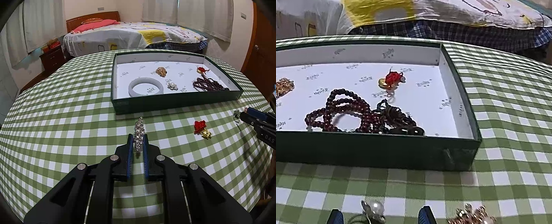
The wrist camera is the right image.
### closer to camera: the point at (534,89) or the point at (438,167)? Reply in plain English.
Between the point at (534,89) and the point at (438,167), the one more in the foreground is the point at (438,167).

### The point at (293,34) or the point at (531,192), which one's closer? Reply in plain English.
When the point at (531,192) and the point at (293,34) are compared by distance to the camera, the closer is the point at (531,192).

### Estimate the camera's range to the point at (509,214). Reply in plain English.
The camera is separated from the point at (509,214) by 14.9 cm.

### Compute the norm of the vector from the point at (438,167) to the point at (509,214). Reply in plain English.
The distance from the point at (438,167) to the point at (509,214) is 6.7 cm.

### Compute the depth of the point at (428,161) in camera coordinates. Reply in plain English.
From the lens, the point at (428,161) is about 17.0 cm away.

### Between the point at (428,161) and the point at (531,192), what's the distance? Reply in plain English.
The 3D distance between the point at (428,161) and the point at (531,192) comes to 9.4 cm.

### Estimate the distance from the camera to the point at (463,114). Reply in plain English.
In this image, the depth of the point at (463,114) is roughly 20.9 cm.

### Measure how far the point at (534,89) and the point at (463,114) are from each other. Reply in plain English.
Measured point to point, the point at (534,89) and the point at (463,114) are 20.1 cm apart.

